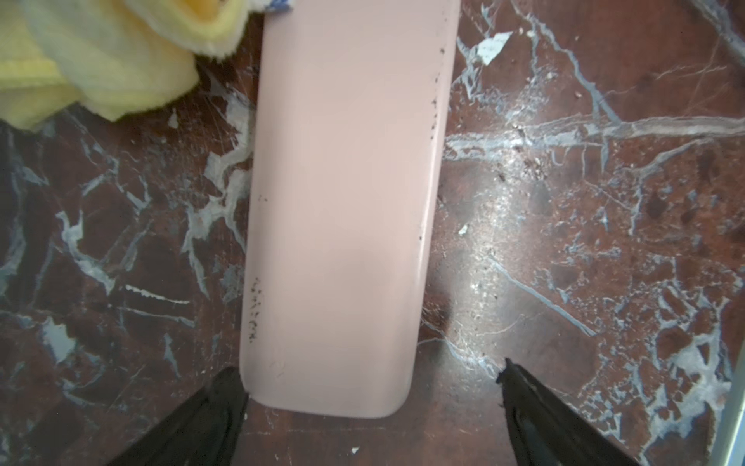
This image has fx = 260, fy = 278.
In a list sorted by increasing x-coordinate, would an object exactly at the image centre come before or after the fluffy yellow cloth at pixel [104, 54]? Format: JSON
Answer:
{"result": "after"}
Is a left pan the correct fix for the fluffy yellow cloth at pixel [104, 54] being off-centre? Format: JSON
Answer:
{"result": "yes"}
